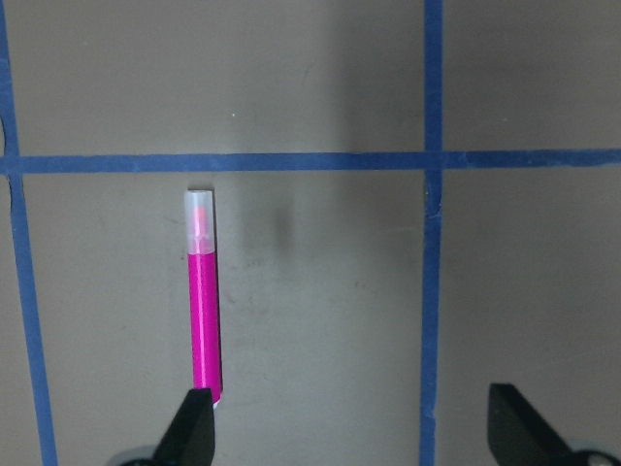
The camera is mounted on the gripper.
So how far away from us is the point at [371, 230] in this picture? -> 26.3 cm.
Distance of the point at [606, 14] from the lens? -> 24.2 cm.
how about the point at [101, 415], is it farther than 55 cm from the camera -> No.
For this image, determine the depth of the point at [316, 59]. -> 24.7 cm.
Estimate the distance between the camera and the point at [34, 346]. -> 27.6 cm.
